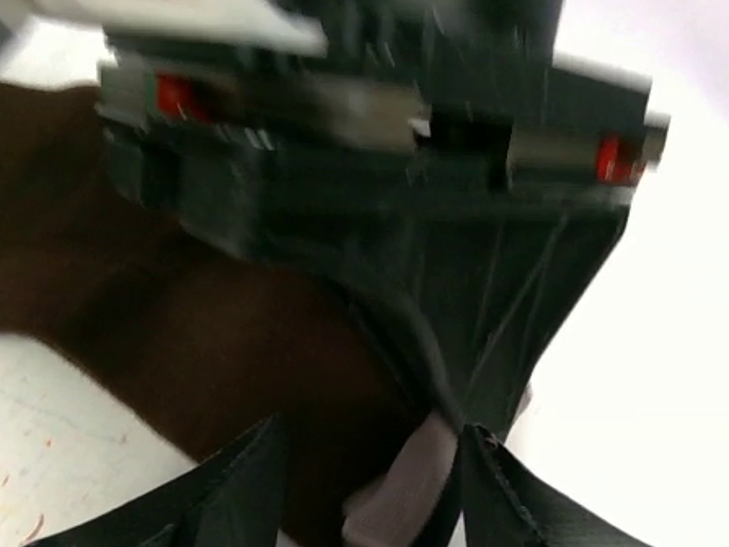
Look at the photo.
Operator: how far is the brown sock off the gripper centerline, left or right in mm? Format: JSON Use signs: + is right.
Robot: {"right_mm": -100}
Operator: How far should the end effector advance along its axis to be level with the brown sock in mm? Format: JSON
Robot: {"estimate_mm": 52}
